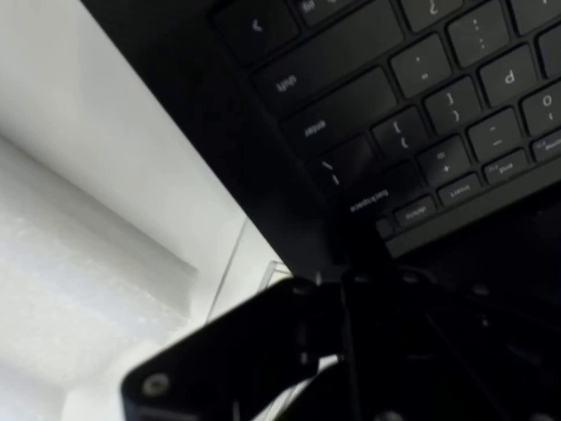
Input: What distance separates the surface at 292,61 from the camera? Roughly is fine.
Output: Around 13 cm
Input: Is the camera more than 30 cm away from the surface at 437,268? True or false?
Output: False
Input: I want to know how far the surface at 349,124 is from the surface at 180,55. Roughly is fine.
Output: Around 6 cm
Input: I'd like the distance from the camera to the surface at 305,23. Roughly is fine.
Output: Around 13 cm
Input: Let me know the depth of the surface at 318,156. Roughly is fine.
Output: Around 15 cm
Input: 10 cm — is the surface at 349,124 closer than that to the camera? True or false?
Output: False
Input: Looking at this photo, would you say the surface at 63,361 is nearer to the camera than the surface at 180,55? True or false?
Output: False
